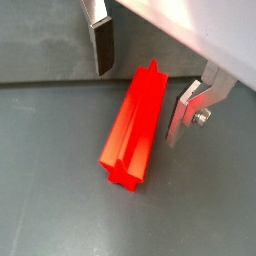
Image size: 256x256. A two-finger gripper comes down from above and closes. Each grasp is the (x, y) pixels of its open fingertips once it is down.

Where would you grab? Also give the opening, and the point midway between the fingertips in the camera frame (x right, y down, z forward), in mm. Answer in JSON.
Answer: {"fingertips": [[113, 112], [168, 131]], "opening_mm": 57, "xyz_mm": [15, -6, 155]}

